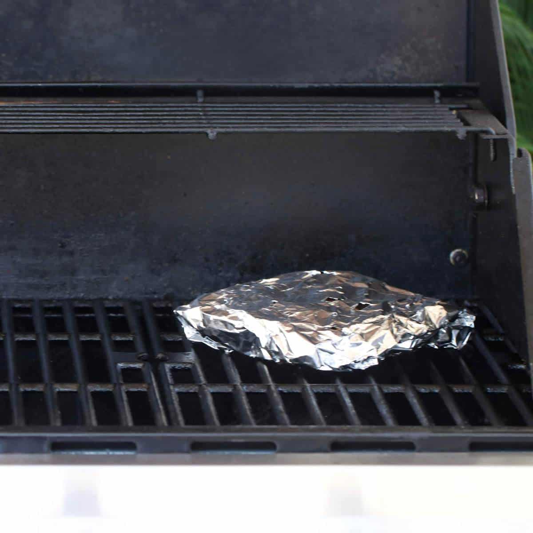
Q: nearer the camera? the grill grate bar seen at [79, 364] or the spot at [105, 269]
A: The grill grate bar seen at [79, 364] is closer to the camera.
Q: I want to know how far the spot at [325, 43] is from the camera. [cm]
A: The camera is 115.9 cm from the spot at [325, 43].
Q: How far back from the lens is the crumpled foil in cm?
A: About 105.6 cm.
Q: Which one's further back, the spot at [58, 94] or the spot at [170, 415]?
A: The spot at [58, 94] is further away.
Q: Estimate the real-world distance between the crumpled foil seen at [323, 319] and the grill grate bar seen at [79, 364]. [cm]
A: Around 21.9 cm.
